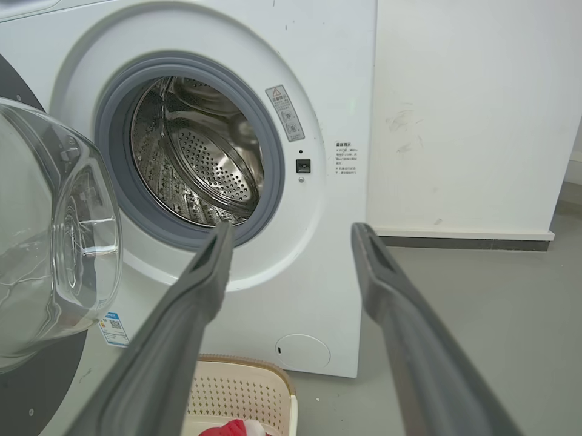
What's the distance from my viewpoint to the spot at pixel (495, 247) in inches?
approx. 42.5 inches
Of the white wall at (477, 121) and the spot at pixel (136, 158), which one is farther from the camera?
the white wall at (477, 121)
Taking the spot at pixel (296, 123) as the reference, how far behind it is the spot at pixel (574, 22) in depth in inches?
approx. 13.3 inches
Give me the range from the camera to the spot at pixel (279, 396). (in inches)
approx. 20.9 inches
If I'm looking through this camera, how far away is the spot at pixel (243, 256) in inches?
approx. 22.2 inches
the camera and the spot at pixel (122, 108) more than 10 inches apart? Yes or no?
yes
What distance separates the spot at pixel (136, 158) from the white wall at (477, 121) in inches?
approx. 38.1 inches
